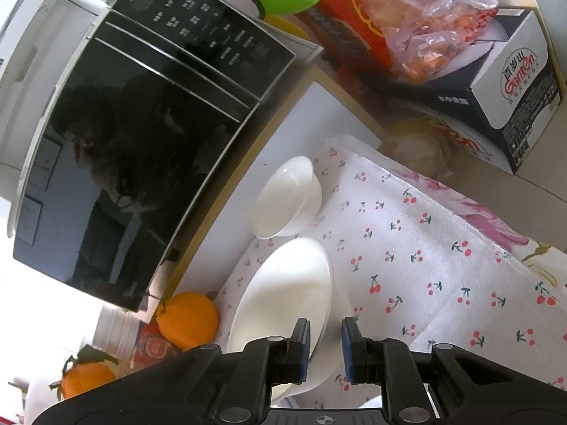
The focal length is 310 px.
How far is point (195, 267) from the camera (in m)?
0.483
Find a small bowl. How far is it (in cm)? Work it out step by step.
Location: (288, 198)
Edges: (269, 238), (311, 161)
Span in pixels = √((311 − 269)² + (238 − 161)²) = 88 px
True span ≈ 10.9 cm
Distance from the camera = focal length × true span ÷ span in pixels = 310 × 10.9 ÷ 88 = 38.4 cm
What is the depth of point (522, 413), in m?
0.050
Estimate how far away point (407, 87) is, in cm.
51.3
